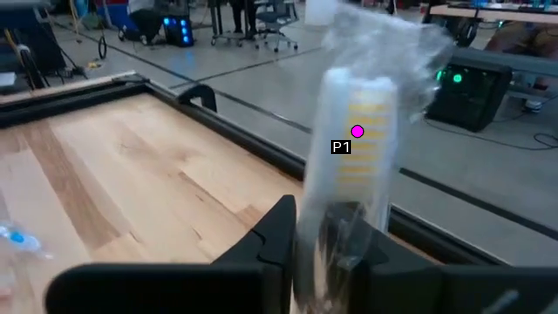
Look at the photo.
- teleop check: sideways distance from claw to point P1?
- 0.9 centimetres to the right
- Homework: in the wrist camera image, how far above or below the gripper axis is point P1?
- 3.7 centimetres up
